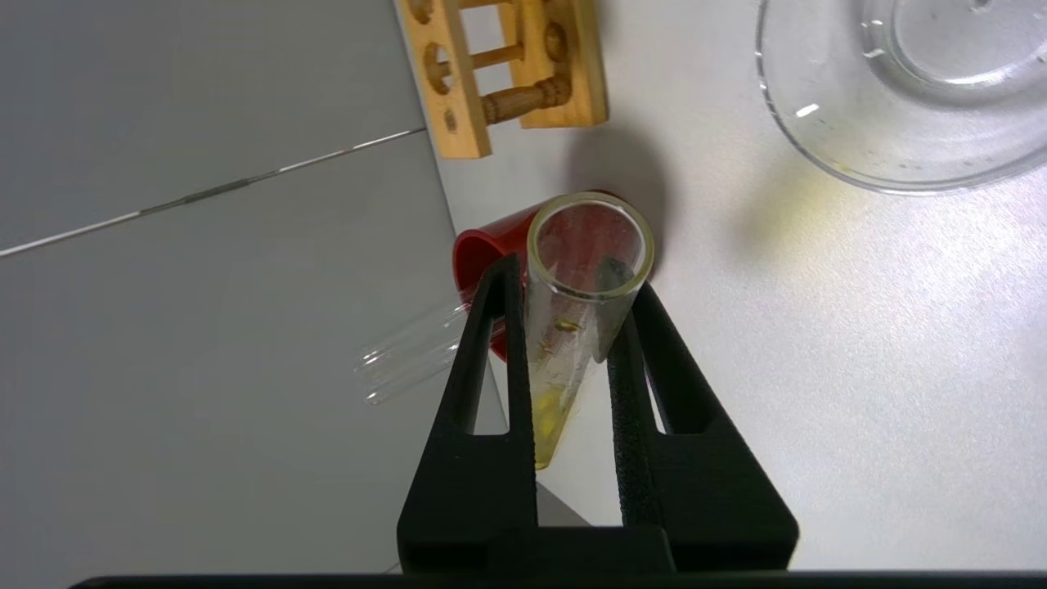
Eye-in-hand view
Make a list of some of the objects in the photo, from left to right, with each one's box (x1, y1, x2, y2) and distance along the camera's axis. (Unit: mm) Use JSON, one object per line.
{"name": "wooden test tube rack", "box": [400, 0, 608, 159], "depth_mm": 282}
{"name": "red plastic cup", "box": [452, 200, 547, 362], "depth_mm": 302}
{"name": "clear glass bowl", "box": [756, 0, 1047, 195], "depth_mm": 175}

